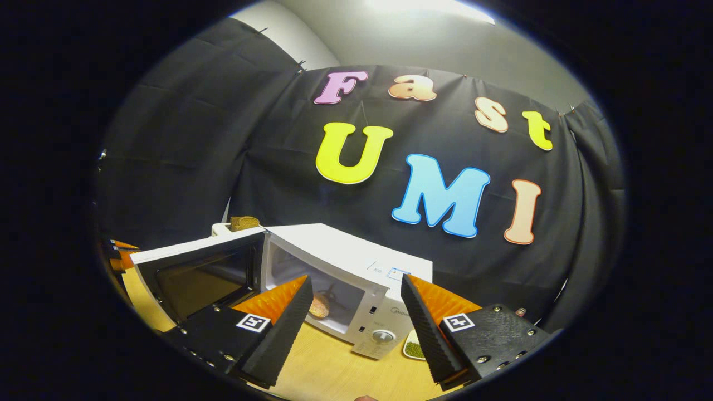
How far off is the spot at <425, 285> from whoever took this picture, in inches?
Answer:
4.8
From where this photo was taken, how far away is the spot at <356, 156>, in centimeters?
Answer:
77.5
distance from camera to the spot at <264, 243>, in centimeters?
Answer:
39.5
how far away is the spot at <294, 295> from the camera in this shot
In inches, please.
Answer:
4.4
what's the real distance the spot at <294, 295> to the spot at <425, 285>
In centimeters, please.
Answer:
10.2
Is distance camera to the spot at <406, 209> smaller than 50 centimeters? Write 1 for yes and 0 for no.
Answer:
0
